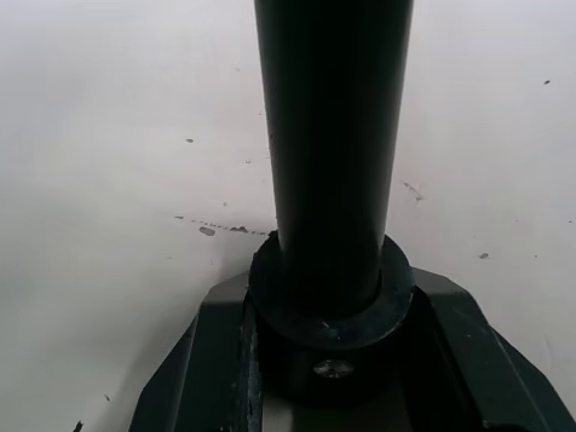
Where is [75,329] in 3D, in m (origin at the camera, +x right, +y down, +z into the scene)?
(-0.046, 0.025, 0.102)

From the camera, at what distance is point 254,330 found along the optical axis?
0.074 m

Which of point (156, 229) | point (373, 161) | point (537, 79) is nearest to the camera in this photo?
point (373, 161)

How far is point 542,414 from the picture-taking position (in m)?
0.060

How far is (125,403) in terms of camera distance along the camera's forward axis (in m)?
0.089

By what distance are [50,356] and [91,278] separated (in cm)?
2.1

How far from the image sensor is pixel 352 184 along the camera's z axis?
62mm

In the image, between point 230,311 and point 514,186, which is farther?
point 514,186

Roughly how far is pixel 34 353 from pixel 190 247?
41 millimetres

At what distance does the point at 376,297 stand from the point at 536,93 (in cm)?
12.6

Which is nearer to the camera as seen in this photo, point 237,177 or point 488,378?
point 488,378

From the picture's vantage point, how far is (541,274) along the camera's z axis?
11.2 cm

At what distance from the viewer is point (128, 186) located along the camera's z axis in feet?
0.438

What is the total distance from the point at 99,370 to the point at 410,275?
0.064 m

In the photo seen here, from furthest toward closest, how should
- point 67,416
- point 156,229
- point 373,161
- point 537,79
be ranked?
point 537,79 > point 156,229 > point 67,416 > point 373,161

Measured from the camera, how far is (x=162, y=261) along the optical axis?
114mm

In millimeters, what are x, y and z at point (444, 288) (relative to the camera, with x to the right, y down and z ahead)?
(26, 12, 78)

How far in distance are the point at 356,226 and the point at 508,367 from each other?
0.091 feet

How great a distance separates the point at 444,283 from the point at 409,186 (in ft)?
0.188

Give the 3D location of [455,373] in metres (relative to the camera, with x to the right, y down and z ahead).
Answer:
(0.022, 0.021, 0.063)

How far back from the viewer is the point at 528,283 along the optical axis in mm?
110

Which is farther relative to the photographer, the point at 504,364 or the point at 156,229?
the point at 156,229

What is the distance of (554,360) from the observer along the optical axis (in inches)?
3.75
